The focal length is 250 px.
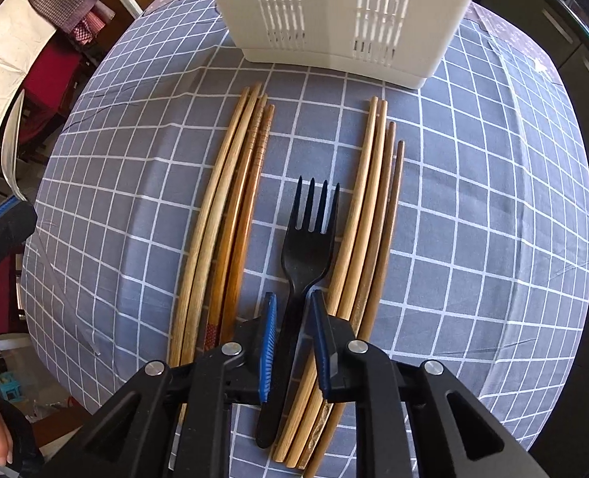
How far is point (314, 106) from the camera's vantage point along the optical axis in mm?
140

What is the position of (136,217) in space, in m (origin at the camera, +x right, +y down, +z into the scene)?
(-0.107, -0.015, 0.145)

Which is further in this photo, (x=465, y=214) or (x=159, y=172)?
(x=159, y=172)

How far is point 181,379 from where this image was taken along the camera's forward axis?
6.7 cm

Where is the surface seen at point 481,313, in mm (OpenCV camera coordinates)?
(115, 45, 116)

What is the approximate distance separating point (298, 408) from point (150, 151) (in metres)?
0.192

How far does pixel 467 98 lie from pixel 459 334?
0.164 metres

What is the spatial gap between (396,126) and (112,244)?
208 millimetres

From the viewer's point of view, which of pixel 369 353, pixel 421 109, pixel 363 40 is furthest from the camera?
pixel 421 109

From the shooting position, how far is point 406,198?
12.9cm

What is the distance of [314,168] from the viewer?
136 mm

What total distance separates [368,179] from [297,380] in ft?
0.384

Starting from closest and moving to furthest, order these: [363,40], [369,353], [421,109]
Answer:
[369,353]
[363,40]
[421,109]

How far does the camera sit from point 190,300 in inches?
5.14

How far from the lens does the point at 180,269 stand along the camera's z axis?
138mm

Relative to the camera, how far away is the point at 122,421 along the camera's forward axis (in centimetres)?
4.3

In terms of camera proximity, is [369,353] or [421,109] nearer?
[369,353]

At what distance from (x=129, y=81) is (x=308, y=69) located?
0.569 ft

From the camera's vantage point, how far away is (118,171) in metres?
0.152

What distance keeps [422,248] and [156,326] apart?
0.167 metres

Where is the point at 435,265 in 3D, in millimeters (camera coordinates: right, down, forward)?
(79, 14, 123)

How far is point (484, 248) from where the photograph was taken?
0.120 metres

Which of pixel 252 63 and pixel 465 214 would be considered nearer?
pixel 465 214
